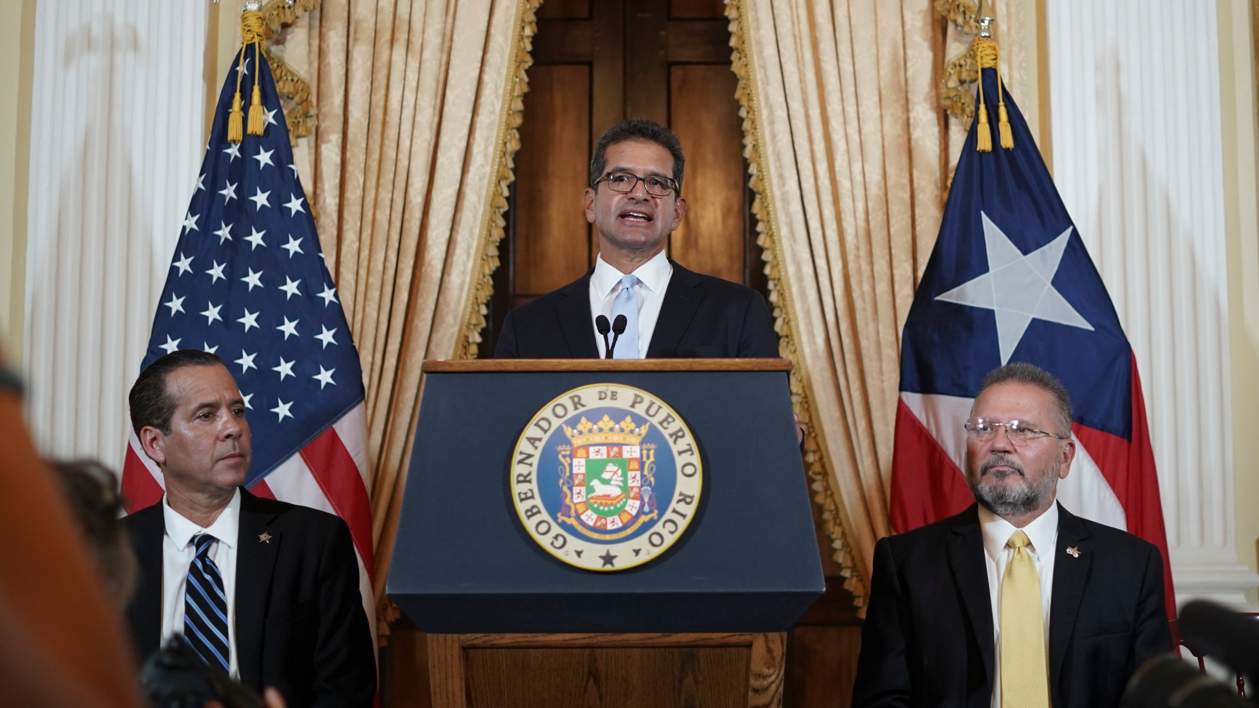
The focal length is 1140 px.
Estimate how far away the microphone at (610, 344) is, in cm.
226.6
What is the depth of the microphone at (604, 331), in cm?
225.0
